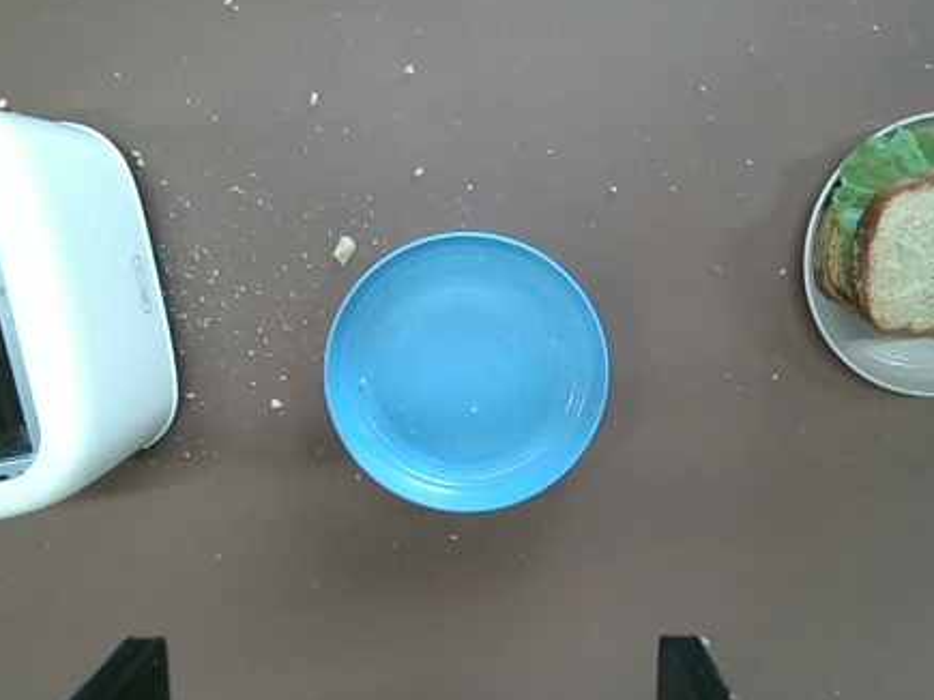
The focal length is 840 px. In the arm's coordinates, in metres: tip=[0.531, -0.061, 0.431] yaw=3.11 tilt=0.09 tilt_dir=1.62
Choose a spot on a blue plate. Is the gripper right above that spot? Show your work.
Blue plate: at (469, 357)
Where the gripper would land: (450, 323)
Gap right in the picture ≈ 0.013 m
Gap up in the picture ≈ -0.025 m
Picture right, in the arm's axes = (cos(yaw), sin(yaw)) = (cos(3.11), sin(3.11)) = (-1.000, 0.032)
Picture up, in the arm's axes = (-sin(yaw), cos(yaw)) = (-0.032, -1.000)
Move = gap right × picture right + gap up × picture up = 0.013 × (-1.000, 0.032) + (-0.025) × (-0.032, -1.000) = (-0.012, 0.025) m
Target = tip + move = (0.531, -0.061) + (-0.012, 0.025) = (0.519, -0.036) m
Distance to move = √((-0.012)² + 0.025²) = 0.028 m
Lined up (within 0.02 m)? 0.028 ≥ 0.02, so no
